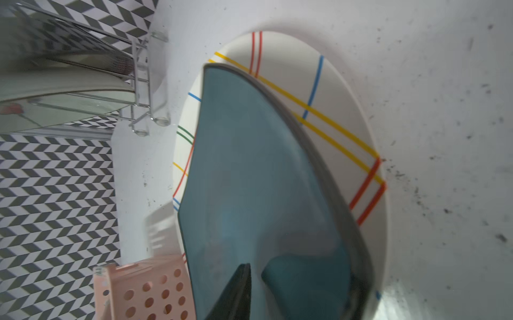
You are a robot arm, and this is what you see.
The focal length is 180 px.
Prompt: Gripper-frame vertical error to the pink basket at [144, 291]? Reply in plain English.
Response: The up/down move of the end effector in its own frame that lines it up with the pink basket at [144, 291] is 4.1 inches down.

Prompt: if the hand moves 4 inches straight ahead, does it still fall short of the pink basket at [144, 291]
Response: no

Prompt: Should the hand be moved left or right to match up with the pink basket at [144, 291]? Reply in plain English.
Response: In the photo, the pink basket at [144, 291] is found to the left of the gripper.

